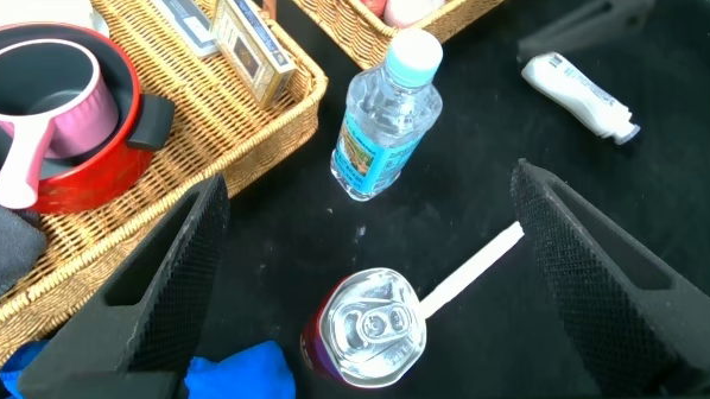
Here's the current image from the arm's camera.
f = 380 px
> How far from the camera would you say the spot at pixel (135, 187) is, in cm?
Its depth is about 32.4 cm.
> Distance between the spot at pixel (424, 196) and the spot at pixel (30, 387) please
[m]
I'd say 0.350 m.
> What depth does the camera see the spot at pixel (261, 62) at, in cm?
About 33.6 cm.
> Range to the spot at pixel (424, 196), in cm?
38.6 cm or so.
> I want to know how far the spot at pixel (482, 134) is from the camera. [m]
0.430 m.
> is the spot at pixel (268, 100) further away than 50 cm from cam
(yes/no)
no
